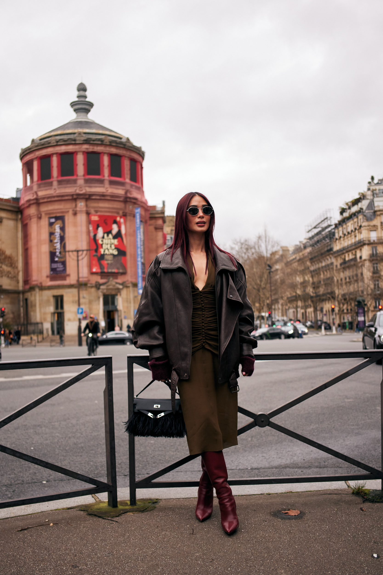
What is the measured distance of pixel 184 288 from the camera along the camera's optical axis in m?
3.05

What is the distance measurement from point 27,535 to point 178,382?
1240 millimetres

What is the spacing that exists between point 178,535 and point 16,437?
393 centimetres

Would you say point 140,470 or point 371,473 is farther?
point 140,470

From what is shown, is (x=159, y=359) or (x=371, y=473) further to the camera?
(x=371, y=473)

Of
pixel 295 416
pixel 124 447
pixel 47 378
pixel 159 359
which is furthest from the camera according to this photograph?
pixel 47 378

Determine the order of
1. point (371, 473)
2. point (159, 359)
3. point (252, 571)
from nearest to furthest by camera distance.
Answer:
point (252, 571) → point (159, 359) → point (371, 473)

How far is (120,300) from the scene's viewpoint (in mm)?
56125

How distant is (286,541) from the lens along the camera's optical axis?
2.77 metres

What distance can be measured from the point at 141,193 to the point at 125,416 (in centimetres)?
5582

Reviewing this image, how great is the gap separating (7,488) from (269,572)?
111 inches

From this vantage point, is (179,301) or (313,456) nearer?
(179,301)

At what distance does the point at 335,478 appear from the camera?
3.58 meters

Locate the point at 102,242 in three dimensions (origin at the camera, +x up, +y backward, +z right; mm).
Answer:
(5095, -56812, -10034)

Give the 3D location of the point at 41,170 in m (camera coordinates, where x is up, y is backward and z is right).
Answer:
(13.49, -58.03, -17.32)

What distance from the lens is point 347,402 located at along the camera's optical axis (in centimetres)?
804

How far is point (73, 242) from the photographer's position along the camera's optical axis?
184 feet

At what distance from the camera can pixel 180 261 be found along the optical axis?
3096mm

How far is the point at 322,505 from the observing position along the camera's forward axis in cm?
327

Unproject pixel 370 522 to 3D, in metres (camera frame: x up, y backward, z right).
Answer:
(-1.39, -2.97, 1.06)

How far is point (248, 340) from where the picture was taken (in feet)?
10.1

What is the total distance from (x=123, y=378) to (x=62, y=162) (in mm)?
49723

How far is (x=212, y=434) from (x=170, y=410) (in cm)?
30
